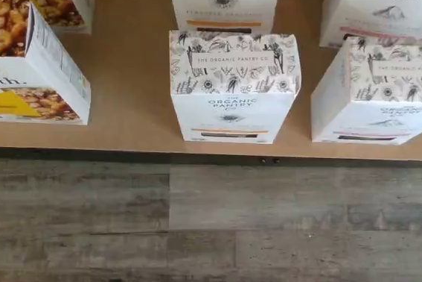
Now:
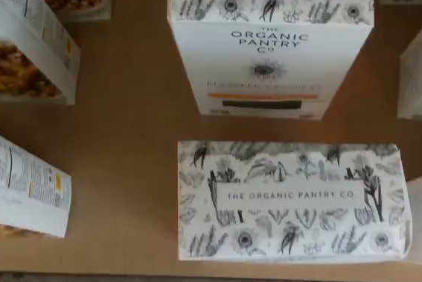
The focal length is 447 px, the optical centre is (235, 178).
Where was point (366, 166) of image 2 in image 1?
[275, 43]
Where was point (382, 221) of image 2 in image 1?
[283, 73]
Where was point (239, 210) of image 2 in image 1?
[204, 68]
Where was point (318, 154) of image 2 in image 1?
[249, 37]
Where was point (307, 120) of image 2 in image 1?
hidden
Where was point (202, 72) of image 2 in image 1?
[183, 2]
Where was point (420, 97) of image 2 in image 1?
[328, 26]
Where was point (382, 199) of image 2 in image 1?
[283, 61]
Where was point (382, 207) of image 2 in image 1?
[283, 65]
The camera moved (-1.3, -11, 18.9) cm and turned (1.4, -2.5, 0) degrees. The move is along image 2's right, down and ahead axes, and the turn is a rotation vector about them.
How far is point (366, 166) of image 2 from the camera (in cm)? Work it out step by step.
Match in image 1: (275, 43)
Lens distortion: small
Without the rotation = (275, 43) rotated by (-1.4, 2.5, 0) degrees = (294, 54)
Shift in y = 54 − 166 = -112 px
Pixels from centre = 54 − 178 = -124 px
Depth = (focal length × move down − pixels from centre × move ahead) ÷ shift = (447 × (-11) − (-124) × 18.9) ÷ (-112) = (-4917 − (-2343.6)) ÷ (-112) = -2573.4 ÷ (-112) = 23.0 cm
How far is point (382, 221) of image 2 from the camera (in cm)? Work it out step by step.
Match in image 1: (283, 73)
Lens distortion: small
Without the rotation = (283, 73) rotated by (-1.4, 2.5, 0) degrees = (303, 84)
Shift in y = 84 − 221 = -137 px
Pixels from centre = 84 − 178 = -94 px
Depth = (focal length × move down − pixels from centre × move ahead) ÷ shift = (447 × (-11) − (-94) × 18.9) ÷ (-137) = (-4917 − (-1776.6)) ÷ (-137) = -3140.4 ÷ (-137) = 22.9 cm
